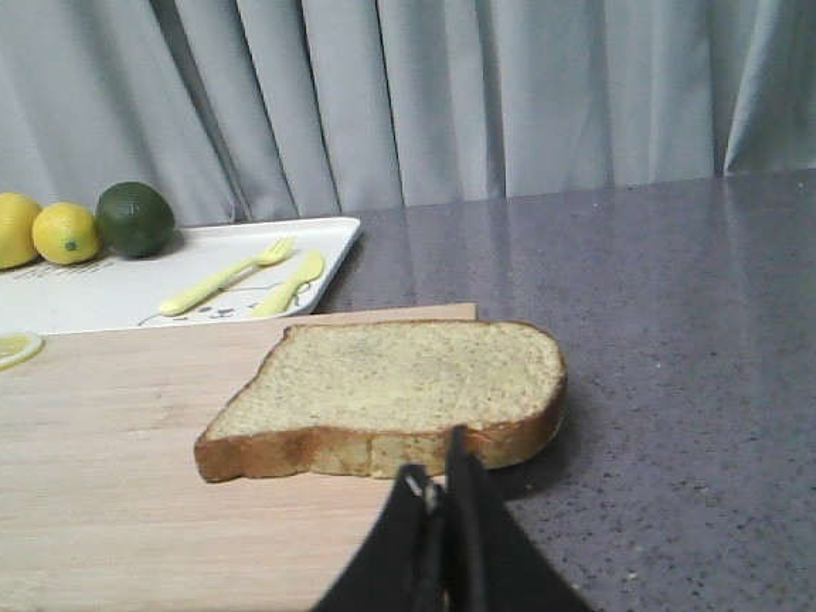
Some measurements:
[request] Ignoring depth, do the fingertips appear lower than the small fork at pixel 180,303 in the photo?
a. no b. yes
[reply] b
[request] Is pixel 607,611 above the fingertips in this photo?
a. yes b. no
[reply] b
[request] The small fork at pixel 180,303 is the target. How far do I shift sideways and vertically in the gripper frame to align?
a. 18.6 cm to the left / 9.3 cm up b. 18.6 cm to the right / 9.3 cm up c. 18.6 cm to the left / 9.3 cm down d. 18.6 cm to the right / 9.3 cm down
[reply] c
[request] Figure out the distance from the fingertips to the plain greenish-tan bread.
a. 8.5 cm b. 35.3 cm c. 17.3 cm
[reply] c
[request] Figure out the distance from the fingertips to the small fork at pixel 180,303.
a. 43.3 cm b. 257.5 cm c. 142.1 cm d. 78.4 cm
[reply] a
